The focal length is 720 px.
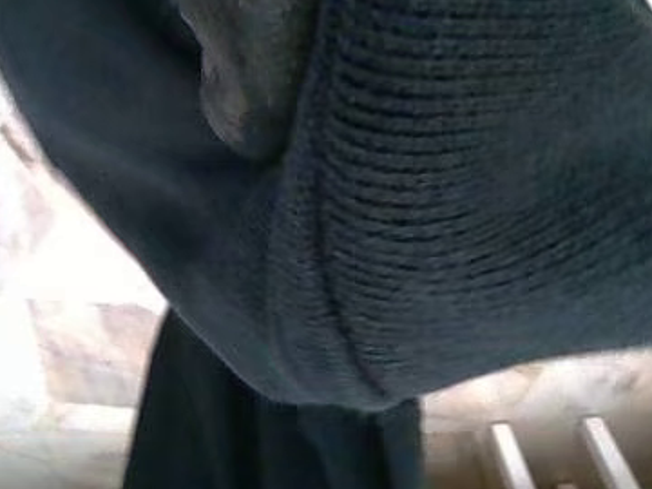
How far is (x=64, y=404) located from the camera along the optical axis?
1.182m

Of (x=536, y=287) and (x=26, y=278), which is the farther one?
(x=26, y=278)

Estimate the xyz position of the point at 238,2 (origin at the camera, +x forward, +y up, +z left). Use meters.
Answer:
(0.062, 0.021, 0.008)

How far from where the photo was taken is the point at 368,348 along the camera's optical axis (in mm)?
72

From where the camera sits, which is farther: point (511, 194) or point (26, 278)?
point (26, 278)

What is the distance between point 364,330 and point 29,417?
4.099ft

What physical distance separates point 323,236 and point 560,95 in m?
0.024

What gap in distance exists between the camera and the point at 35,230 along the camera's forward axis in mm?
950

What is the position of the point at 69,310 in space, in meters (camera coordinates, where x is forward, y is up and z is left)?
(1.050, -0.096, 0.373)

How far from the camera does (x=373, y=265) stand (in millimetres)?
66

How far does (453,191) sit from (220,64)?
2.6cm

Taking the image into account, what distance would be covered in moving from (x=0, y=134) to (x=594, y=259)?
0.902 metres

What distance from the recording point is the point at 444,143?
60 mm

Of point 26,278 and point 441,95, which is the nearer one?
point 441,95

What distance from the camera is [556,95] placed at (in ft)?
0.200

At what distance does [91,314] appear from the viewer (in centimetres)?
105.9

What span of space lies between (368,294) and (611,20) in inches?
1.24

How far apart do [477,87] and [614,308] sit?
0.024 metres

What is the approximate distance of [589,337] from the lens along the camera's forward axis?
0.069 m

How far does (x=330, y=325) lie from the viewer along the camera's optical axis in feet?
0.234

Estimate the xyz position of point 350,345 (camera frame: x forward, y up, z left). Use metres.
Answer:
(0.072, -0.010, -0.002)
